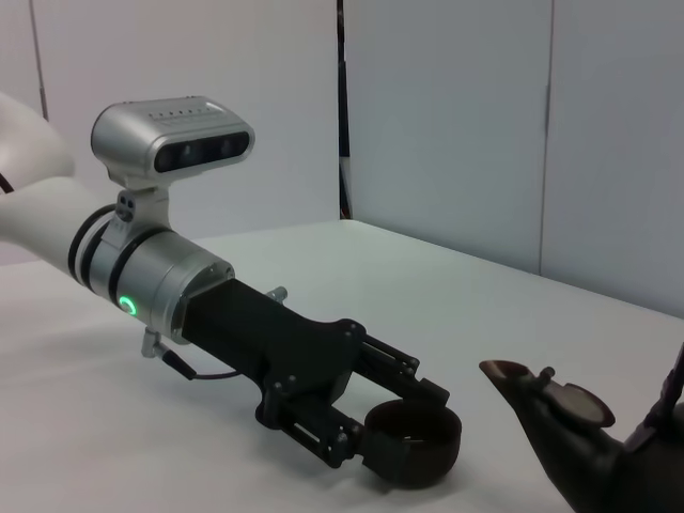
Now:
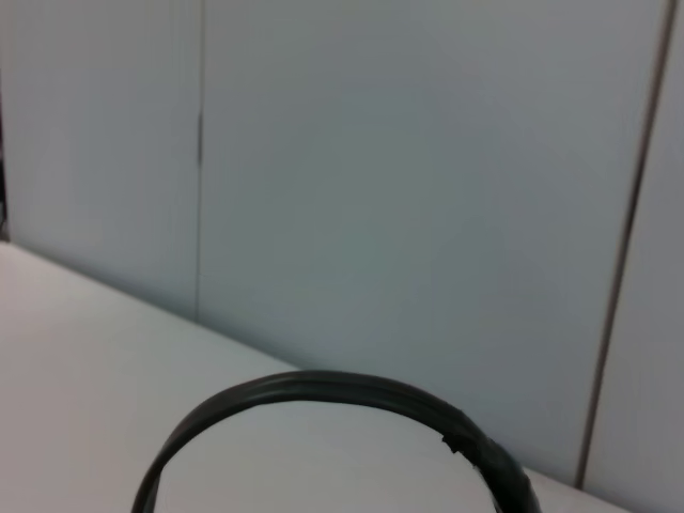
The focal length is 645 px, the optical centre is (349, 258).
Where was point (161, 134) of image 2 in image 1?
[505, 106]
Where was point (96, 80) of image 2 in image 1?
[440, 68]
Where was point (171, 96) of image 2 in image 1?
[517, 70]
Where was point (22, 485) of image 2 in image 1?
[452, 384]
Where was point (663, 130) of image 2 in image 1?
out of view
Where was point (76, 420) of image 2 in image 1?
[471, 344]
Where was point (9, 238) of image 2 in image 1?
[350, 216]
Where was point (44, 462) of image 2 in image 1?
[460, 369]
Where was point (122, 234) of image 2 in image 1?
[460, 203]
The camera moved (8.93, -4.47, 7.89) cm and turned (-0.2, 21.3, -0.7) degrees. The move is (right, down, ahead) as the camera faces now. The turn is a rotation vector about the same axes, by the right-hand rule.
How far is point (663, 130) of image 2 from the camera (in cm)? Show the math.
Match in image 1: out of view, so can't triangulate
Estimated depth: about 36.7 cm
